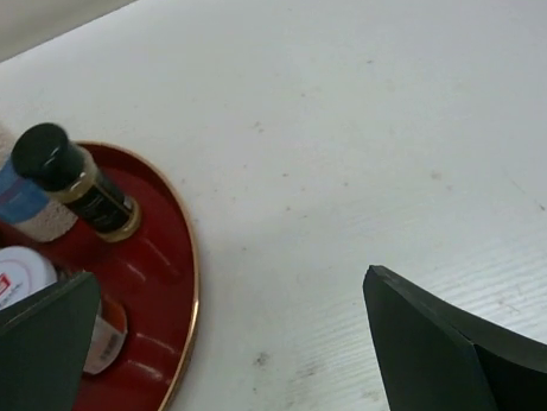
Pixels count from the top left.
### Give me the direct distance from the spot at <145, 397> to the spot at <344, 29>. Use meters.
About 0.340 meters, straight-line.

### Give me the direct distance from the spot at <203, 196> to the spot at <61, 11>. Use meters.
About 0.350 meters, straight-line.

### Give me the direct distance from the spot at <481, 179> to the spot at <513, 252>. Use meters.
About 0.054 meters, straight-line.

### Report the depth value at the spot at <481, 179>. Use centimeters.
That's 31.9 centimeters.

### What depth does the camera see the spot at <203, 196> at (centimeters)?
37.0 centimeters.

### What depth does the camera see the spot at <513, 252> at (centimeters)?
I'd say 29.2 centimeters.

